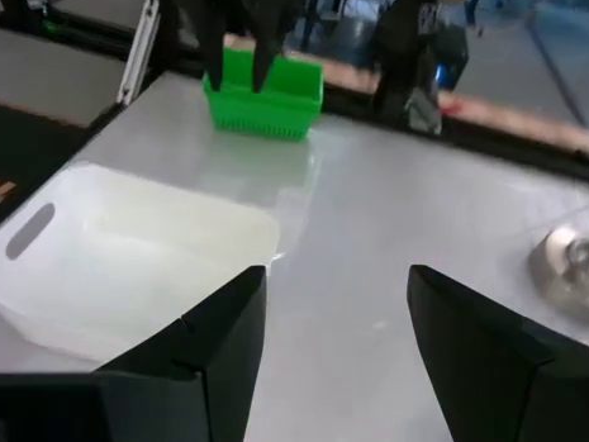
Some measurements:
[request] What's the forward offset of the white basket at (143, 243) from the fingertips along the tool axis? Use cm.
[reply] 27.5 cm ahead.
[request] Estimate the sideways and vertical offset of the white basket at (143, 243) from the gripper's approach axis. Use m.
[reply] It's 0.175 m left and 0.108 m down.
